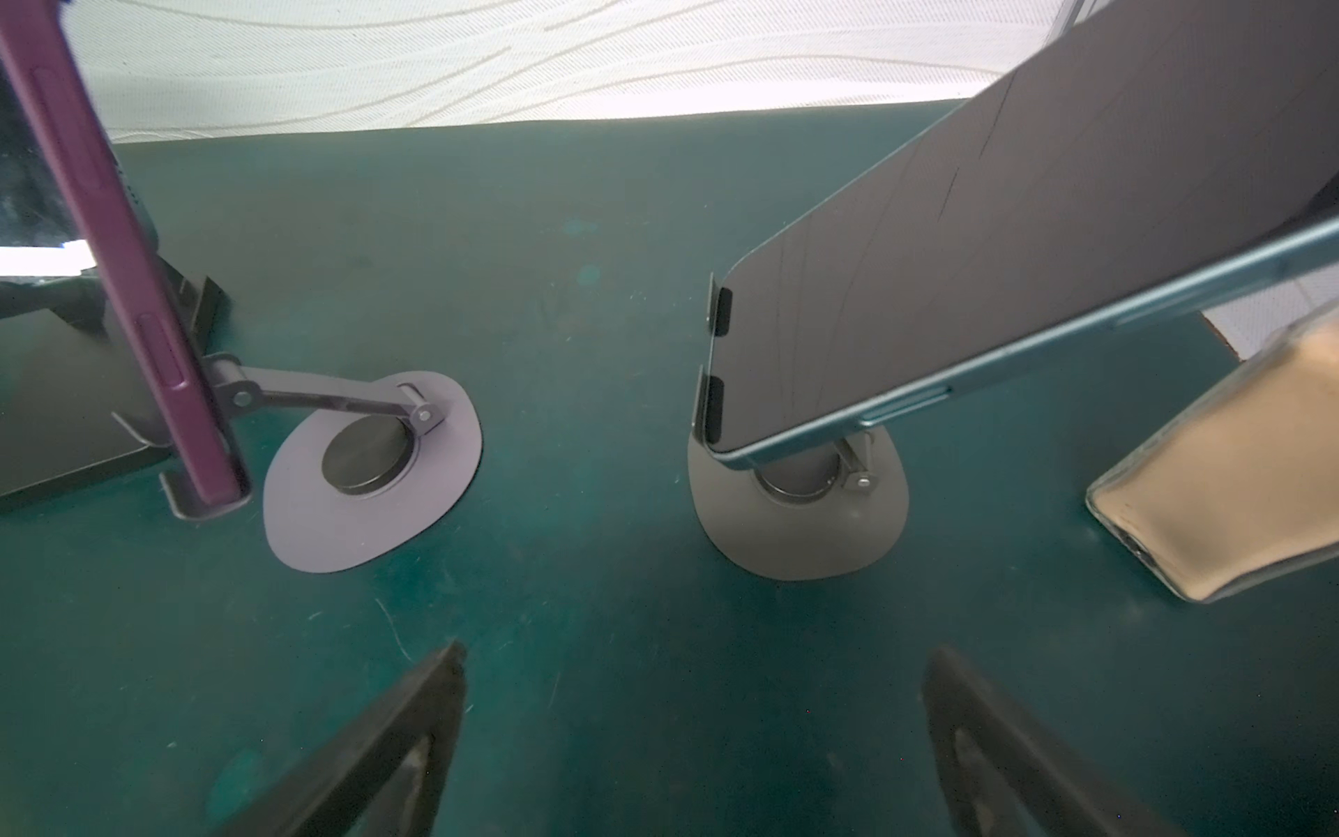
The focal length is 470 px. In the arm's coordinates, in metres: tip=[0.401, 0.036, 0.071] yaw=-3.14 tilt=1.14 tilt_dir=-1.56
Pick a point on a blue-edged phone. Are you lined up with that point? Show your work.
Blue-edged phone: pixel (1016, 238)
Going straight down, the gripper lands at: (695, 712)
Offset right in the image ≈ 0.061 m
Offset up in the image ≈ 0.056 m
Image right, in the arm's axes = (cos(yaw), sin(yaw)) = (cos(-3.14), sin(-3.14)) = (-1.000, -0.002)
Image up, in the arm's axes = (-sin(yaw), cos(yaw)) = (0.002, -1.000)
Move = offset right × image right + offset up × image up = 0.061 × (-1.000, -0.002) + 0.056 × (0.002, -1.000) = (-0.061, -0.056) m
Target = tip + move = (0.401, 0.036) + (-0.061, -0.056) = (0.340, -0.020) m
Length of the move = √((-0.061)² + (-0.056)²) = 0.083 m
Lined up (within 0.02 m)? 0.083 ≥ 0.02, so no
